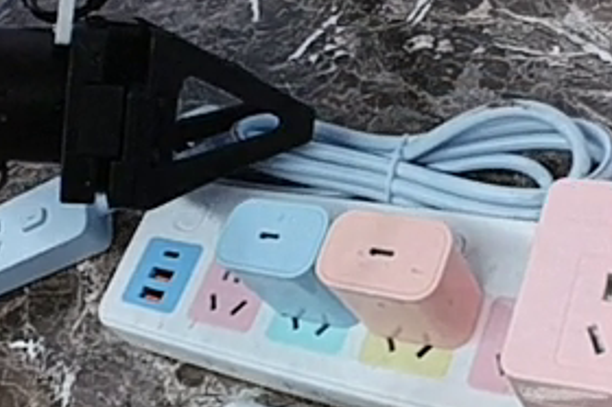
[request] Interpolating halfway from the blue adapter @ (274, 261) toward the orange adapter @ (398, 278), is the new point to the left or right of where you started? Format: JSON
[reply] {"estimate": "right"}
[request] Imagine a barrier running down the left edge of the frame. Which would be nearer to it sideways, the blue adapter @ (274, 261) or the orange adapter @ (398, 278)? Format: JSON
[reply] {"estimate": "the blue adapter"}
